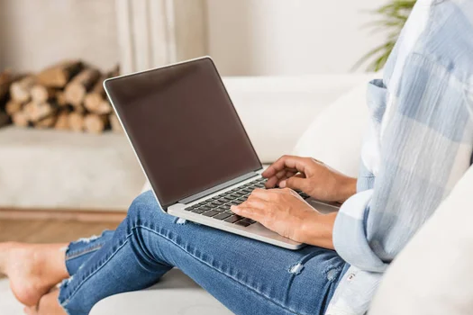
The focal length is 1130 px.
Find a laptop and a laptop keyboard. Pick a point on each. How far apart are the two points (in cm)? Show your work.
Laptop: at (194, 145), depth ≈ 181.5 cm
Laptop keyboard: at (229, 200), depth ≈ 175.4 cm
Offset in the image plane ≈ 10.3 cm
Depth offset = 181.5 - 175.4 = 6.1 cm
Total distance = sqrt(offset in the image plane^2 + depth offset^2) = sqrt(10.3^2 + 6.1^2) = 12.0 cm
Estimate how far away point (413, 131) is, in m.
1.380
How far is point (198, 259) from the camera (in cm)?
165.2
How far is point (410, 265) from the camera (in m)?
1.287
